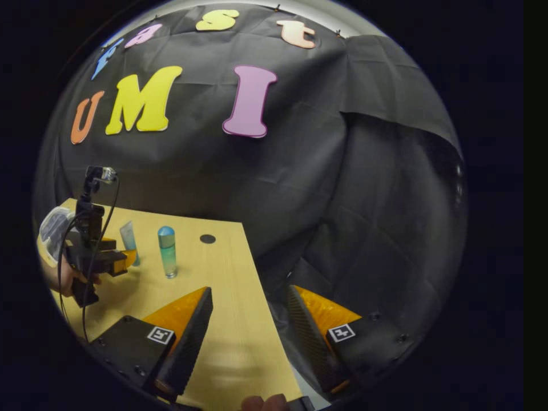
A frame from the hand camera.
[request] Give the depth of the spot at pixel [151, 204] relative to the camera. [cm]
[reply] About 72.1 cm.
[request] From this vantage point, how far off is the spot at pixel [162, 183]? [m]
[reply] 0.696 m from the camera.
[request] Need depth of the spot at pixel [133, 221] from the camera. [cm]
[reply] Roughly 60.7 cm.
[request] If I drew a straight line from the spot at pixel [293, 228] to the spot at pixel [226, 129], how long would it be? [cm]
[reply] ~63.5 cm
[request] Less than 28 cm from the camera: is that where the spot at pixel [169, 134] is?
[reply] no
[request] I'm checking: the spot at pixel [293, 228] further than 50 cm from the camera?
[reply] yes
